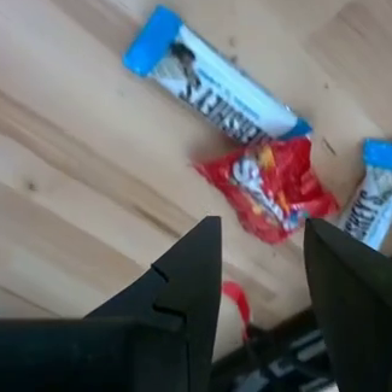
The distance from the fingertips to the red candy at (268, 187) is ten centimetres.
